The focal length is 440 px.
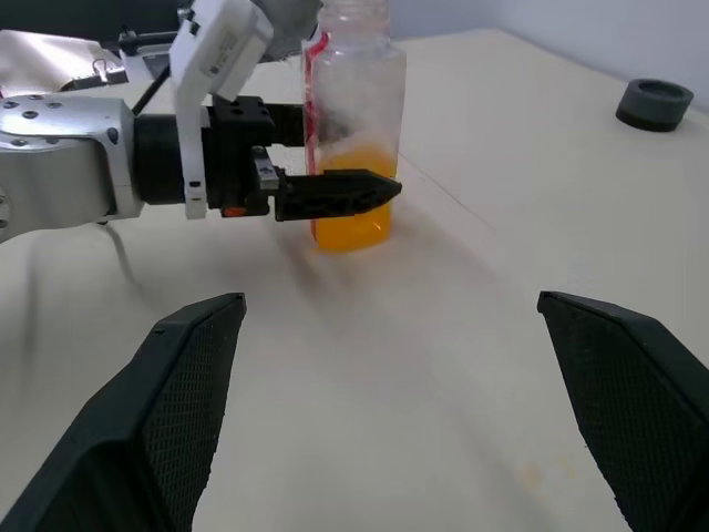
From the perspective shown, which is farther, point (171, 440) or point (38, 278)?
point (38, 278)

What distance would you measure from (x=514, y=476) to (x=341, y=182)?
173 millimetres

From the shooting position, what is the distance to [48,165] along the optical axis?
0.636 ft

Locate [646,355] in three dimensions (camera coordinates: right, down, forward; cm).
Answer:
(4.7, 1.4, 6.8)

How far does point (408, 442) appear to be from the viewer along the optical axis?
208mm

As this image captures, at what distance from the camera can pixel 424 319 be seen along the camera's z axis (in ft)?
0.864

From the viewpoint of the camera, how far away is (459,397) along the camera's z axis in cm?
22.5

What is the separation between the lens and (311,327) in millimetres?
256

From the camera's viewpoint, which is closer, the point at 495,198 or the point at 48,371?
the point at 48,371

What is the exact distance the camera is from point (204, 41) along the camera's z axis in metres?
0.181

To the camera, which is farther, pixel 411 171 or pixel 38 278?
pixel 411 171

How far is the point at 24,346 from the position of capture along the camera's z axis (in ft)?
0.794

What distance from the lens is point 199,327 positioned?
77 mm

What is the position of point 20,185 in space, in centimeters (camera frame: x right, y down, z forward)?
(-14.9, -3.7, 19.4)

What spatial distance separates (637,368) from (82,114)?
9.57 inches

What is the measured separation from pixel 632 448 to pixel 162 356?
0.078m

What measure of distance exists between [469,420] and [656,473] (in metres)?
0.158
